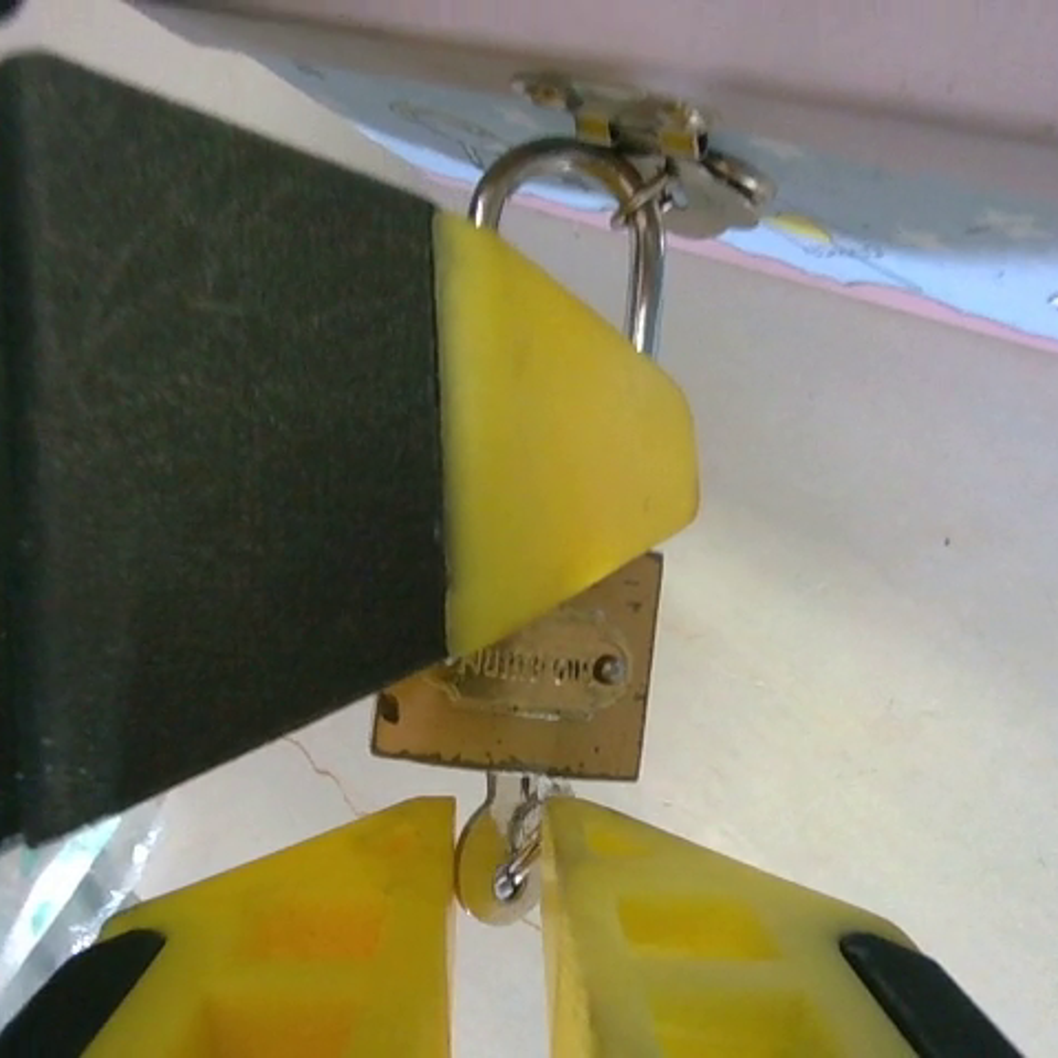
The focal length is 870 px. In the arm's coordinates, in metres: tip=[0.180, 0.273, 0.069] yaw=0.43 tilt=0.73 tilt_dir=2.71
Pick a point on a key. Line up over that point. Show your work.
Key: pixel (494, 860)
Where the gripper would land: (516, 832)
Gap right in the image ≈ -0.003 m
Gap up in the image ≈ -0.003 m
Image right, in the arm's axes = (cos(yaw), sin(yaw)) = (cos(0.43), sin(0.43)) = (0.909, 0.417)
Image up, in the arm's axes = (-sin(yaw), cos(yaw)) = (-0.417, 0.909)
Move = gap right × image right + gap up × image up = -0.003 × (0.909, 0.417) + (-0.003) × (-0.417, 0.909) = (-0.001, -0.004) m
Goal = tip + move = (0.180, 0.273) + (-0.001, -0.004) = (0.179, 0.269) m
Distance to move = √((-0.001)² + (-0.004)²) = 0.004 m
Lined up before the move (within 0.02 m)? 0.004 < 0.02, so yes
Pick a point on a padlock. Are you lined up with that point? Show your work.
Padlock: pixel (541, 684)
Where the gripper would land: (516, 832)
Gap right in the image ≈ 0.005 m
Gap up in the image ≈ 0.016 m
Image right, in the arm's axes = (cos(yaw), sin(yaw)) = (cos(0.43), sin(0.43)) = (0.909, 0.417)
Image up, in the arm's axes = (-sin(yaw), cos(yaw)) = (-0.417, 0.909)
Move = gap right × image right + gap up × image up = 0.005 × (0.909, 0.417) + 0.016 × (-0.417, 0.909) = (-0.002, 0.017) m
Goal = tip + move = (0.180, 0.273) + (-0.002, 0.017) = (0.178, 0.290) m
Distance to move = √((-0.002)² + 0.017²) = 0.017 m
Lined up (within 0.02 m)? 0.017 < 0.02, so yes
